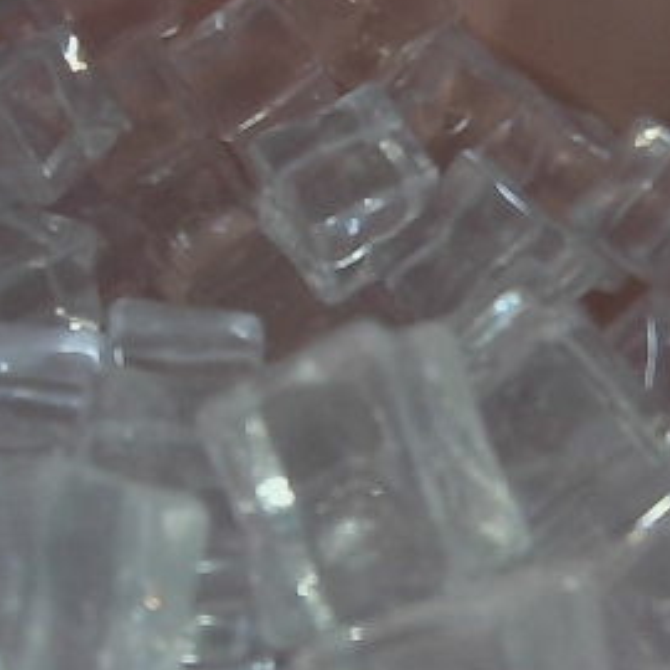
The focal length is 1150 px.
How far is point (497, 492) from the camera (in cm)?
13.3
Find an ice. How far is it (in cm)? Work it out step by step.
Location: (343, 174)
Opposite edges: (271, 237), (413, 142)
Span in pixels = √((413 - 271)² + (237 - 142)²) = 171 px
Physical span ≈ 3.0 cm
Distance from the camera = focal length × physical span / span in pixels = 1150 × 3.0 / 171 = 20.2 cm
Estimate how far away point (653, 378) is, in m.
0.170
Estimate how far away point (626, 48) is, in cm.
19.7
